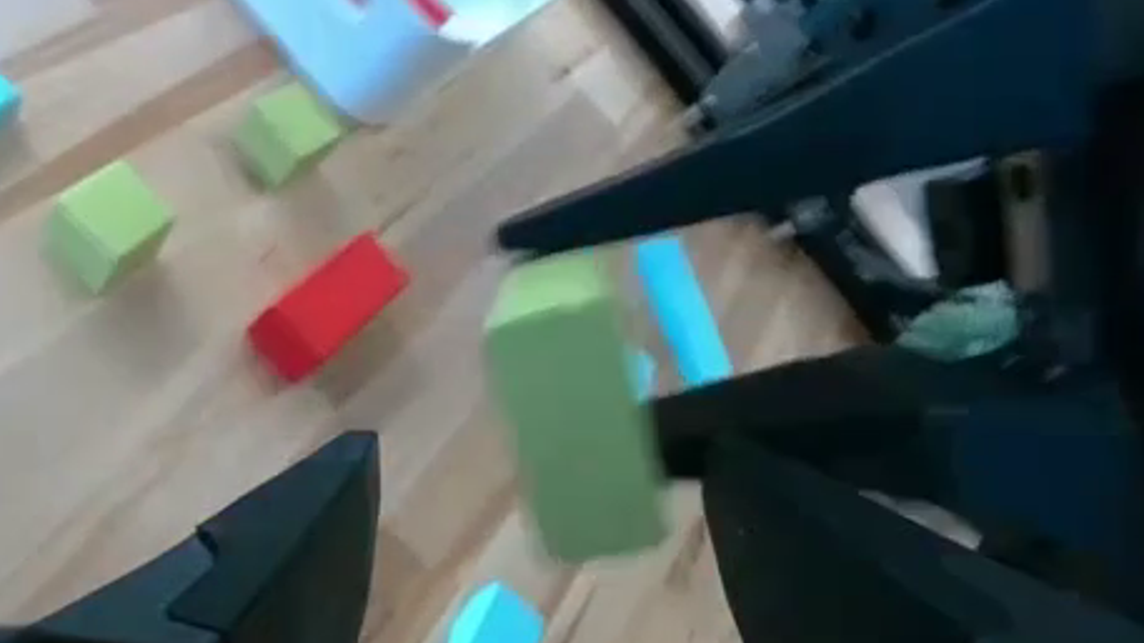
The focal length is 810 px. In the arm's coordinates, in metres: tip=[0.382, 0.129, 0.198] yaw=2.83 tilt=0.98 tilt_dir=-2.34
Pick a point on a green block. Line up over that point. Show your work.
Green block: pixel (559, 349)
Going straight down, the gripper lands at: (558, 474)
Error right in the picture ≈ -0.007 m
Error up in the picture ≈ 0.012 m
Picture right, in the arm's axes = (cos(yaw), sin(yaw)) = (cos(2.83), sin(2.83)) = (-0.952, 0.307)
Picture up, in the arm's axes = (-sin(yaw), cos(yaw)) = (-0.307, -0.952)
Move = error right × picture right + error up × picture up = -0.007 × (-0.952, 0.307) + 0.012 × (-0.307, -0.952) = (0.003, -0.014) m
New position = tip + move = (0.382, 0.129) + (0.003, -0.014) = (0.385, 0.115) m
Length of the move = √(0.003² + (-0.014)²) = 0.014 m
Lined up before the move (within 0.02 m)? 0.014 < 0.02, so yes
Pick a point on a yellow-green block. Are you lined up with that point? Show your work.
Yellow-green block: pixel (291, 128)
Going straight down, the gripper lands at: (558, 474)
Error right in the picture ≈ 0.007 m, after correcting for the viewing angle (in raw pixels, the point is left of the landing spot)
Error up in the picture ≈ 0.200 m
Picture right, in the arm's axes = (cos(yaw), sin(yaw)) = (cos(2.83), sin(2.83)) = (-0.952, 0.307)
Picture up, in the arm's axes = (-sin(yaw), cos(yaw)) = (-0.307, -0.952)
Move = error right × picture right + error up × picture up = 0.007 × (-0.952, 0.307) + 0.200 × (-0.307, -0.952) = (-0.068, -0.188) m
New position = tip + move = (0.382, 0.129) + (-0.068, -0.188) = (0.314, -0.059) m
Length of the move = √((-0.068)² + (-0.188)²) = 0.200 m
Lined up (within 0.02 m)? 0.200 ≥ 0.02, so no
